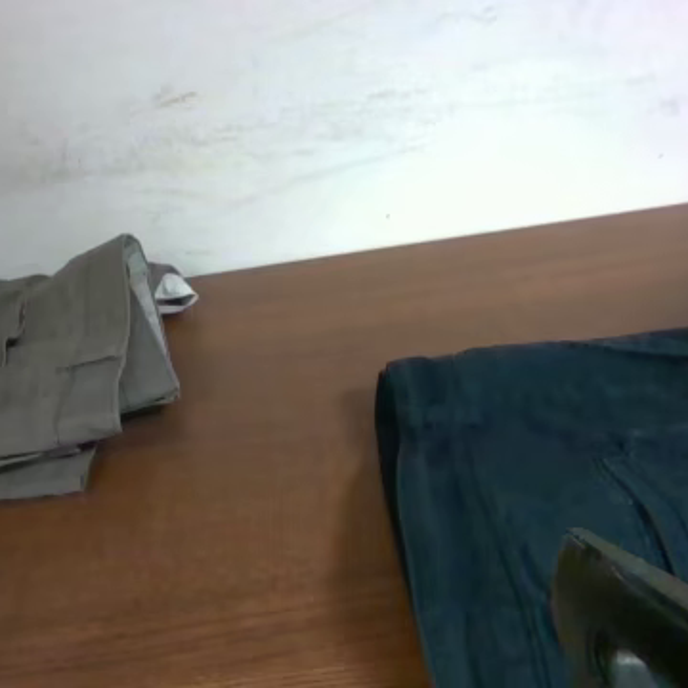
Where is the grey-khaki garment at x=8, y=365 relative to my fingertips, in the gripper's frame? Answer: 0.174 m left, then 0.133 m down, then 0.315 m forward
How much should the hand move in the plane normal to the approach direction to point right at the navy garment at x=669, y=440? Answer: 0.210 m right, then 0.107 m down
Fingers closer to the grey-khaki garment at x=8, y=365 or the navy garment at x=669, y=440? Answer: navy garment
